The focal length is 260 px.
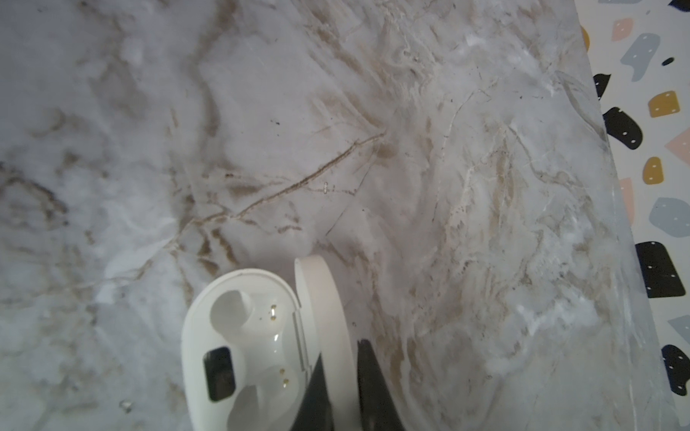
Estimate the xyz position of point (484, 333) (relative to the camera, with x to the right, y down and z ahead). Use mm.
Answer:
(87, 68, 160)

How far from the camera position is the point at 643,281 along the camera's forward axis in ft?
0.843

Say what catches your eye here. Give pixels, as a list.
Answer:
- white charging case (241, 338)

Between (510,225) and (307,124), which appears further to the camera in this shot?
(510,225)

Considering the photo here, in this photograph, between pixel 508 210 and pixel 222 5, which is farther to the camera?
pixel 508 210

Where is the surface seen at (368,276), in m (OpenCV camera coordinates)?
(0.012, 0.029, 0.133)

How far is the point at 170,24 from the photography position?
108mm

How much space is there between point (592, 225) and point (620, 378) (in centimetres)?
12.2

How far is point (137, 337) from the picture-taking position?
0.094 m

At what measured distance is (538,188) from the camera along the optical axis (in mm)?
198

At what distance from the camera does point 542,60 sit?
0.223 meters

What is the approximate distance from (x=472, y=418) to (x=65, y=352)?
19.0cm

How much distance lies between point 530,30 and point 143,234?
12.32 inches

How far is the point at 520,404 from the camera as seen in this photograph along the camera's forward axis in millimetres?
166

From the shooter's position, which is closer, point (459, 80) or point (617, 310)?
point (459, 80)

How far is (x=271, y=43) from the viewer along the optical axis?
0.124 m

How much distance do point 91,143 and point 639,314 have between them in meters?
0.419

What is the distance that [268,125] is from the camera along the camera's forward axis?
0.120m
